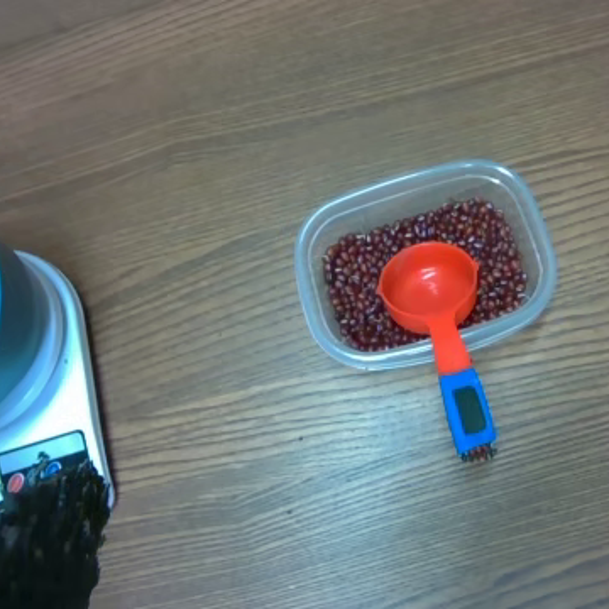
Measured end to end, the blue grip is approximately 4.5 centimetres.
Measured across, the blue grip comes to 2.3 centimetres.
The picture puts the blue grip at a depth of 29.6 centimetres.
